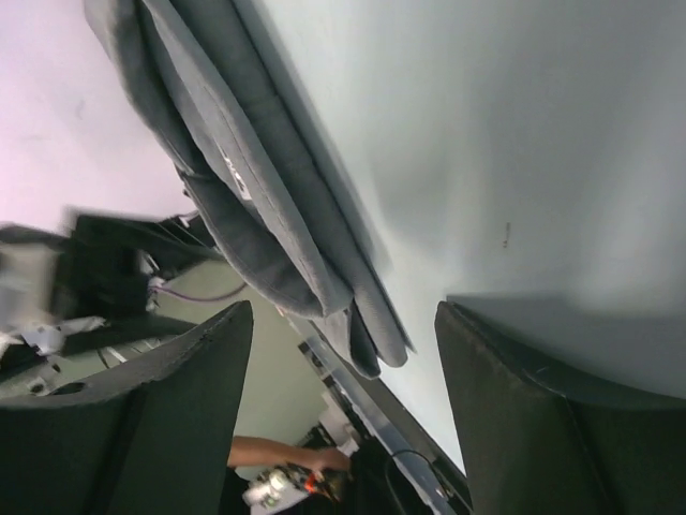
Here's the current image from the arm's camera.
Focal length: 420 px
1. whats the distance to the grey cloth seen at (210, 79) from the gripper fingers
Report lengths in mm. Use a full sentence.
The separation between the fingertips and the grey cloth seen at (210, 79) measures 95mm.
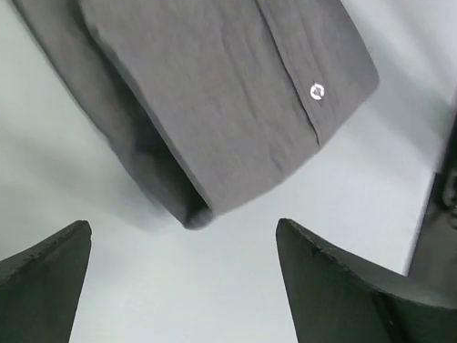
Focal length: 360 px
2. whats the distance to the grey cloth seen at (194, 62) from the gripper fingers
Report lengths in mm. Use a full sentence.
The separation between the fingertips and the grey cloth measures 144mm.
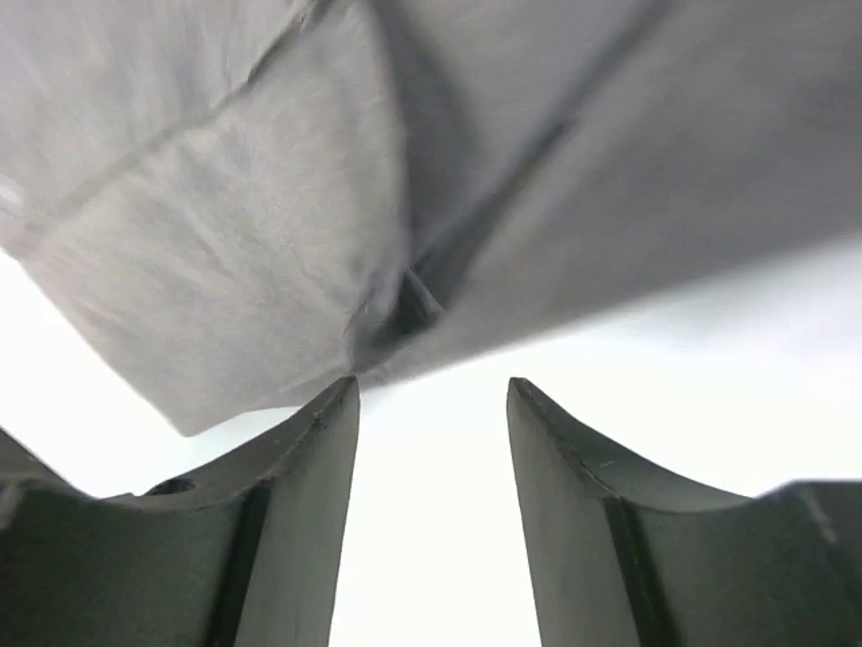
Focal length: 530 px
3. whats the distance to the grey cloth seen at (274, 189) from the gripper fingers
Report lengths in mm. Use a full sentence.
The separation between the fingertips and the grey cloth seen at (274, 189) measures 96mm.
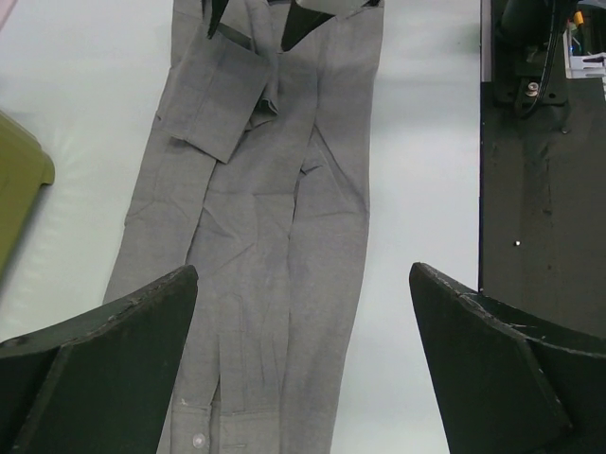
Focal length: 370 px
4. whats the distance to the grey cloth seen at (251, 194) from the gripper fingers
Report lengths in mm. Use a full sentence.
The separation between the fingertips and the grey cloth seen at (251, 194) measures 226mm.
